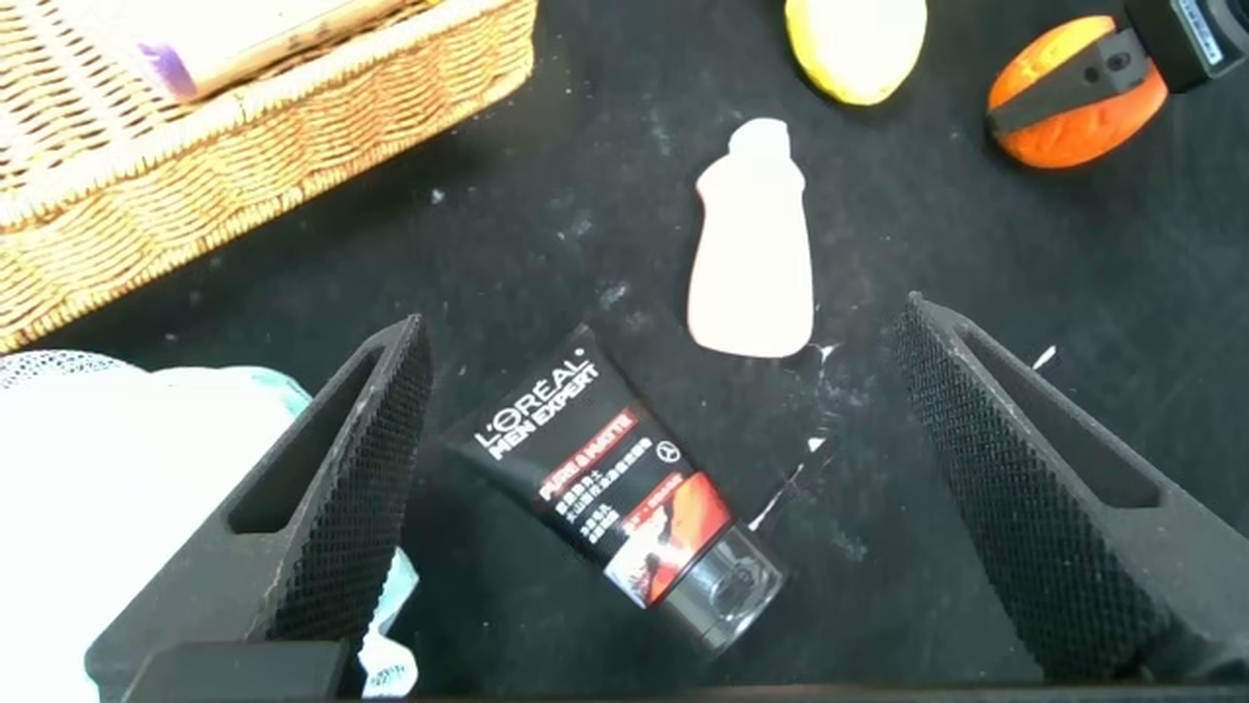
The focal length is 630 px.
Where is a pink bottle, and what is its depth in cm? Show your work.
Pixel: (756, 274)
Edge pixels: (699, 238), (808, 238)
Span in the image = 808 - 699 = 109 px
True span ~ 5.1 cm
Depth = focal length * true span / span in the image = 630 * 5.1 / 109 = 29.5 cm
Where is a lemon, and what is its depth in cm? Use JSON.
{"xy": [855, 40], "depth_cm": 31.1}
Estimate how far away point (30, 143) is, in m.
0.24
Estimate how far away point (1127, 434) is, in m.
0.33
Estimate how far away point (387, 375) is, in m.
0.10
